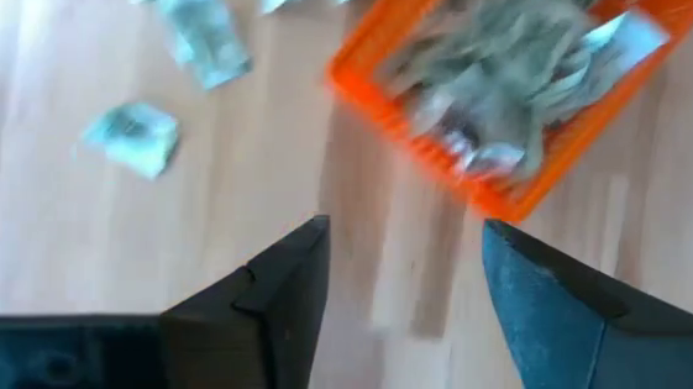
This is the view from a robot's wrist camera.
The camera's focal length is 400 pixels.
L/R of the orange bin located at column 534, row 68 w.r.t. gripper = right
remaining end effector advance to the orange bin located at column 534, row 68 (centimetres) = 9.6
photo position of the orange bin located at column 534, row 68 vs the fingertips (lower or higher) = higher
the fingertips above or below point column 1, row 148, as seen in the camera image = below
